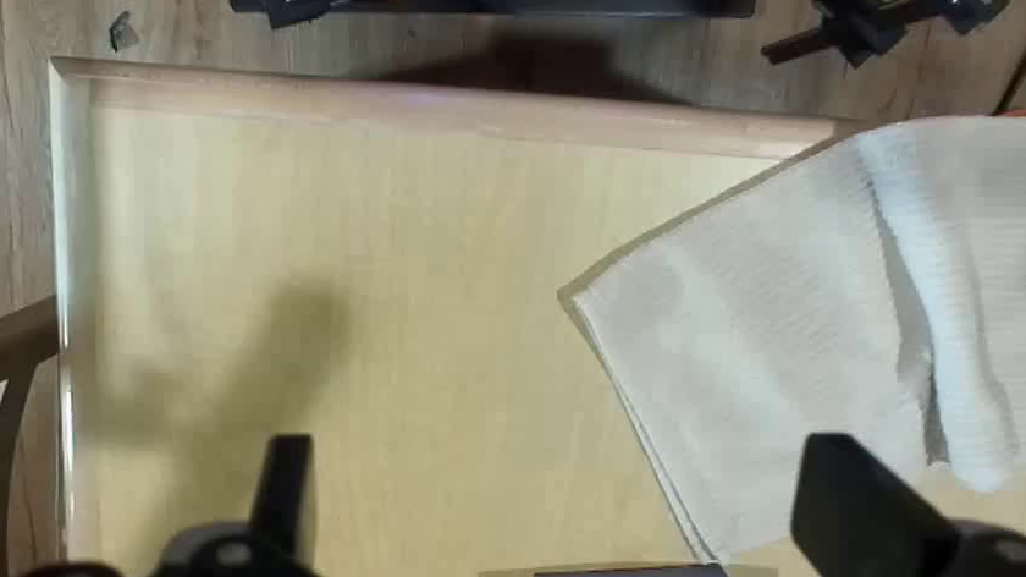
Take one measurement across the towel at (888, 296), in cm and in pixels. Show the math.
Real size ≈ 20.2 cm
Edges: (849, 140), (931, 462)
Apparent size = √((931 - 849)² + (462 - 140)²) = 332 px
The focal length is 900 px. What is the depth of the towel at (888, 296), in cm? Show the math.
Depth = focal length · real size / apparent size = 900 · 20.2 / 332 = 54.8 cm
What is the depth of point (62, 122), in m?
0.506
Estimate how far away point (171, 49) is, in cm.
119.0
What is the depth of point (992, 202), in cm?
51.4
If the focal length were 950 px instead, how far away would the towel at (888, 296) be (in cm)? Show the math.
Depth = focal length · real size / apparent size = 950 · 20.2 / 332 = 57.8 cm
